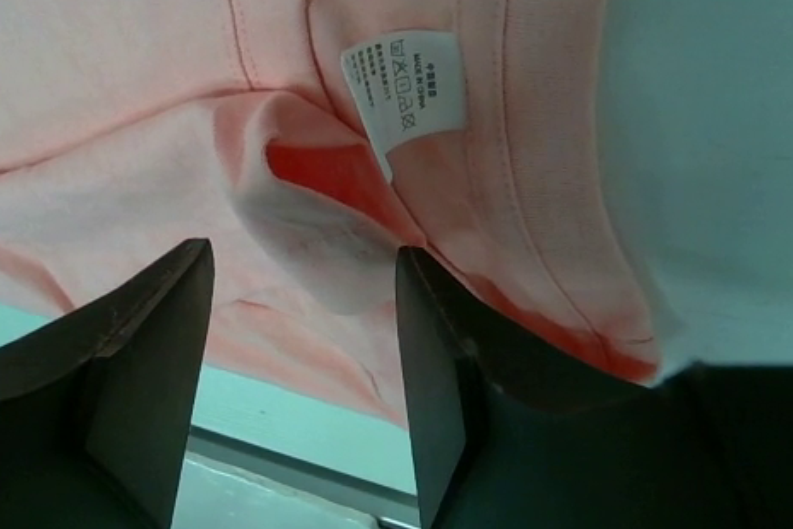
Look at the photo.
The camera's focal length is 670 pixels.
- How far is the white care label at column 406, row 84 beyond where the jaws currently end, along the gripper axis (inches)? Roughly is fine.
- Around 1in to go.
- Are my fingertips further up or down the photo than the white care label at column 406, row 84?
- In the photo, the fingertips appear further down.
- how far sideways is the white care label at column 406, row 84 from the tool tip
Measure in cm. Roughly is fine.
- For the white care label at column 406, row 84: 2cm right.
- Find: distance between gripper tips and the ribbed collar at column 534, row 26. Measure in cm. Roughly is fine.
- 7cm, roughly.
